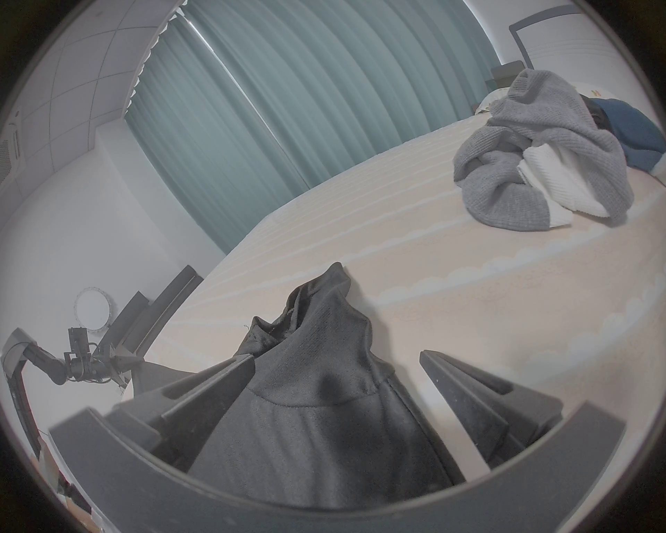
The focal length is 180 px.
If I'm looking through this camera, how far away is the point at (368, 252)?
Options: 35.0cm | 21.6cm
21.6cm
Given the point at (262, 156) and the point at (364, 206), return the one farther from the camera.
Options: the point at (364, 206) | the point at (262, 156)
the point at (262, 156)
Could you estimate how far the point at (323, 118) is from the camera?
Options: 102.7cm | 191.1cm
102.7cm
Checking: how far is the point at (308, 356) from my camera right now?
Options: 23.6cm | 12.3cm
12.3cm
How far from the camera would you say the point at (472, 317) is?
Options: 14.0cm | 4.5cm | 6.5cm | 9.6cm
9.6cm
